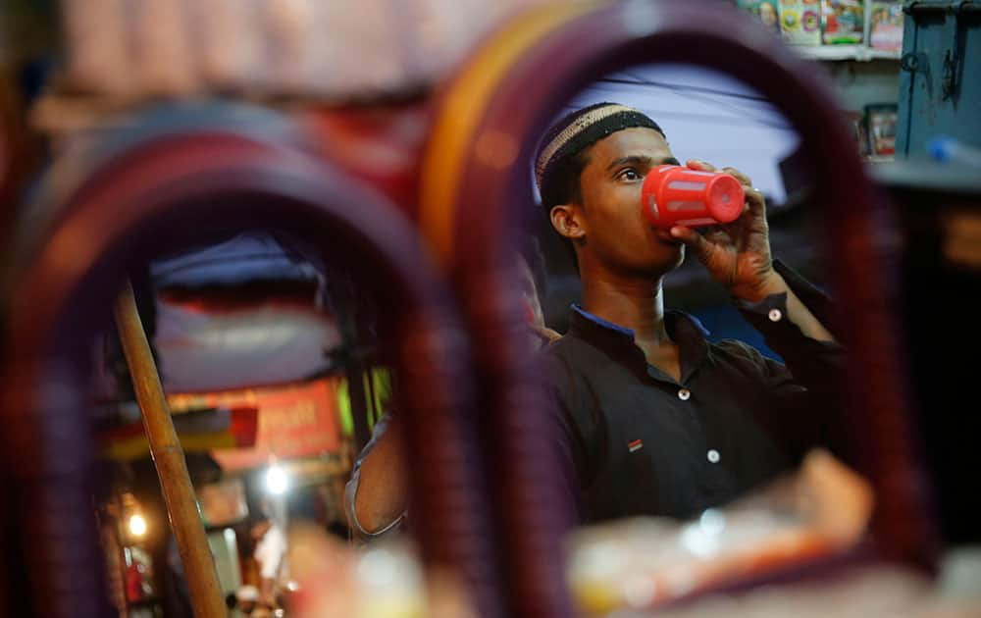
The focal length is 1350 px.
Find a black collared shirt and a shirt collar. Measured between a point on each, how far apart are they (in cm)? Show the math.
Black collared shirt: pixel (692, 413), depth ≈ 169.4 cm
Shirt collar: pixel (625, 337), depth ≈ 169.4 cm
Offset in the image plane ≈ 12.6 cm
Depth offset = 169.4 − 169.4 = 0.0 cm
Total distance = √(offset in the image plane² + depth offset²) = √(12.6² + 0.0²) = 12.6 cm
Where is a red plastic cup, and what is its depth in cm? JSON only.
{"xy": [690, 197], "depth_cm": 159.0}
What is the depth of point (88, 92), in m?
1.164
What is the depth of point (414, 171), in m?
1.226
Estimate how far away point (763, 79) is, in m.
1.311
